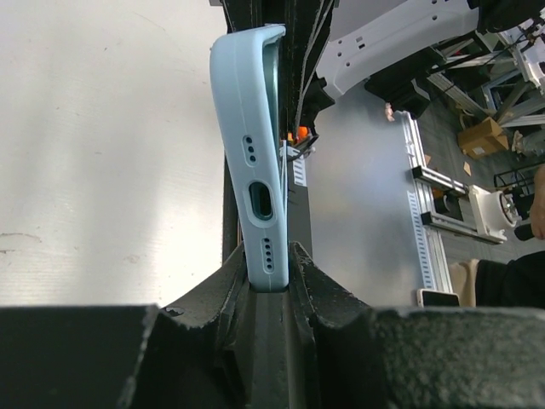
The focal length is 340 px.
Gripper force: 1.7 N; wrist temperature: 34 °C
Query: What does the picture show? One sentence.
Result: A robot gripper is holding a light blue phone case above a pale tabletop, with white robot arms and a cluttered floor in the background.
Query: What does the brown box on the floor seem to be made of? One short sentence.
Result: It seems to be made of cardboard.
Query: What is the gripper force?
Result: 1.7 N
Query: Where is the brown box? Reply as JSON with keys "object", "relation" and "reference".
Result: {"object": "brown box", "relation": "on", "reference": "floor"}
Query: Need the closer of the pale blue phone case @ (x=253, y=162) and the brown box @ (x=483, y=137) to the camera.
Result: The pale blue phone case.
